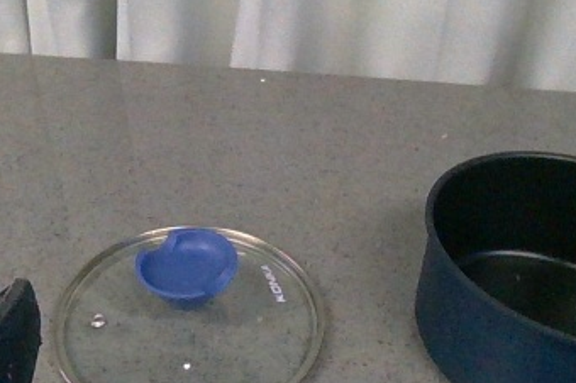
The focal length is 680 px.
the lid along-axis distance ahead of gripper: 0.22 meters
vertical error from the gripper axis to the lid, wrist view: Down by 0.23 meters
gripper lateral delta to the lid: Left by 0.05 meters
required lateral move for the pot seen at 531,231: Right
